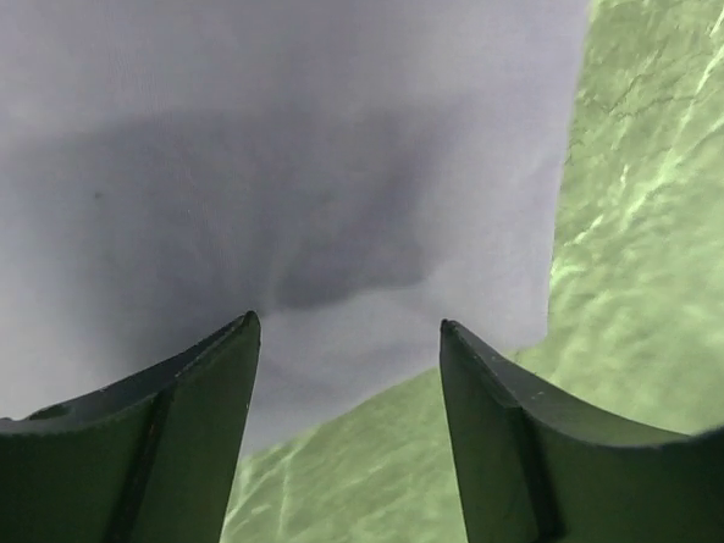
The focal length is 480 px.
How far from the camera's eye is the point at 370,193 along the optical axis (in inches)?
6.57

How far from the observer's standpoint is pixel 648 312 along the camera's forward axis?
28.0 cm

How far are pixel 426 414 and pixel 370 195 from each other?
127 mm

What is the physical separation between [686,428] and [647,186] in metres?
0.28

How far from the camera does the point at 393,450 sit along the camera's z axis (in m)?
0.24

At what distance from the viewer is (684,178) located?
0.762 ft

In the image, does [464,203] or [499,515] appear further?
[464,203]

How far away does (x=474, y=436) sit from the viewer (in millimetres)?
101

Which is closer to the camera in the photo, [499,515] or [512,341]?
[499,515]

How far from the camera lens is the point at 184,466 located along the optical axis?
0.09m

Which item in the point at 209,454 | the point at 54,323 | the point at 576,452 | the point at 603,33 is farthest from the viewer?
the point at 603,33

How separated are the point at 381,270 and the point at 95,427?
13.1cm

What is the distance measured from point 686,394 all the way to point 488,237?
27.9cm

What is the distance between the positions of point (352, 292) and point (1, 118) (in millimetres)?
118

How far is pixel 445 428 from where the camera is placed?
25.4 centimetres

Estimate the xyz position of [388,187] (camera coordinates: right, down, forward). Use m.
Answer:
(0.009, -0.030, 0.169)

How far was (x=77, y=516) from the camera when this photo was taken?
0.06 metres

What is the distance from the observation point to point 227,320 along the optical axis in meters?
0.17

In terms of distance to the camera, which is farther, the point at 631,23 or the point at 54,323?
the point at 631,23

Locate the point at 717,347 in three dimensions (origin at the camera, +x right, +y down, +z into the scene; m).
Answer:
(0.260, 0.055, 0.343)

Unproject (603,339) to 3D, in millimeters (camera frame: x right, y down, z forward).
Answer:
(140, 40, 275)

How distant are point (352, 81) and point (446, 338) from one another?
0.271 feet

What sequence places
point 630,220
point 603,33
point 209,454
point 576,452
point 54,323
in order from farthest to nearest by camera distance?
point 630,220 → point 603,33 → point 54,323 → point 209,454 → point 576,452
